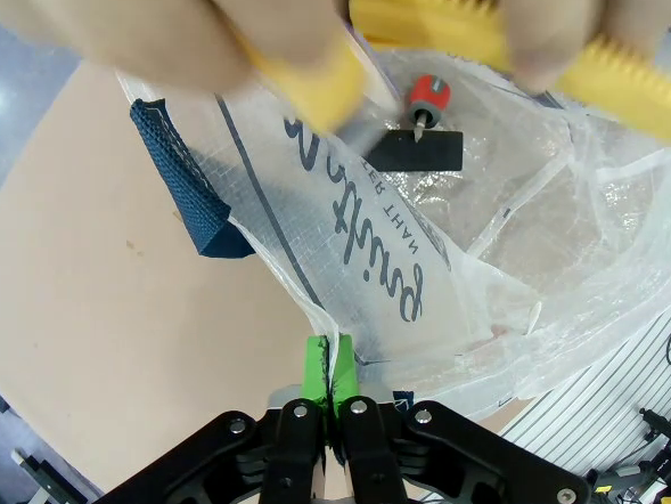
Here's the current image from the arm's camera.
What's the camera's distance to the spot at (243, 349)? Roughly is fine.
39 cm
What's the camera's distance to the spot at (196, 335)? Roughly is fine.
39 cm
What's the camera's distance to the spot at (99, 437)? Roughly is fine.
41 cm
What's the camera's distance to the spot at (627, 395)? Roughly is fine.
31 cm
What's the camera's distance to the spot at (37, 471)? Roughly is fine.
138 cm
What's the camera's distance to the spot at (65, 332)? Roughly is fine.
38 cm
